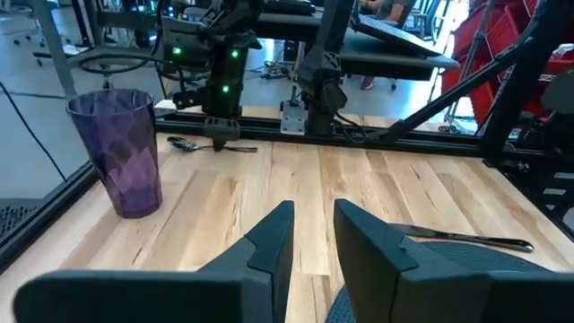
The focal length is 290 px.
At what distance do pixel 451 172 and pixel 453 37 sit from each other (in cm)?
225.8

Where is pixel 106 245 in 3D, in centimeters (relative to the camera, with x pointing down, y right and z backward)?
(10.0, -22.6, -35.5)

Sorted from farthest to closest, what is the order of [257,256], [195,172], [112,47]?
[112,47], [195,172], [257,256]

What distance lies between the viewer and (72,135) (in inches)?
85.73

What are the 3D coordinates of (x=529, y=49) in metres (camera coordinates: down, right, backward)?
(-0.203, 0.425, -0.509)

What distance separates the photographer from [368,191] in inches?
19.43

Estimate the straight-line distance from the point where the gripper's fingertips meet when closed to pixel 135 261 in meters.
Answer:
0.314

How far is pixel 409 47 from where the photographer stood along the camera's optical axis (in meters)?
0.843

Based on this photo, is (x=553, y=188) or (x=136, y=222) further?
(x=553, y=188)

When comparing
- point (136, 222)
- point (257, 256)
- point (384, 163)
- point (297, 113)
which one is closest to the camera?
point (257, 256)

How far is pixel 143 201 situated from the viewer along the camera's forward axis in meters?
0.391

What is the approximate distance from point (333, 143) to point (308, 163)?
97mm

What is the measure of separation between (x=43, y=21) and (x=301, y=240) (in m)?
2.746

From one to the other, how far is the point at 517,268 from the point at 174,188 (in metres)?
0.490

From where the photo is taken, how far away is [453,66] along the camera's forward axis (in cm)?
82.6

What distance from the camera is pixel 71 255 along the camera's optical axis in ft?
1.116

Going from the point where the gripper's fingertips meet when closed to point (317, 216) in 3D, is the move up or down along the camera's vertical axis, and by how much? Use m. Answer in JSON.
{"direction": "down", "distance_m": 0.058}

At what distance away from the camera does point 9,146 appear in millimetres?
1993

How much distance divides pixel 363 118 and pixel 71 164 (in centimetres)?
197.1

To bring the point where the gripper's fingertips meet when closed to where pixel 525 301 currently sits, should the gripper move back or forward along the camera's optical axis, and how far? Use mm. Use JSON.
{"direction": "back", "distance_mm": 75}

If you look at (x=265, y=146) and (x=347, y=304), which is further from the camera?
(x=265, y=146)

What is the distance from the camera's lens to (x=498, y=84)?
5.571ft

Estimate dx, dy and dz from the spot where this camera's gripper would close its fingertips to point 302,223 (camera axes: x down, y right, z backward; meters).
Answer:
(0.066, 0.009, -0.306)

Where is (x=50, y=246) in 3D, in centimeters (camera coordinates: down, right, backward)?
(9.9, -28.9, -34.7)

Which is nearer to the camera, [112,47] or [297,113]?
[297,113]

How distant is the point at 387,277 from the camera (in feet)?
0.210

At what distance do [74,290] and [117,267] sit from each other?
359 millimetres
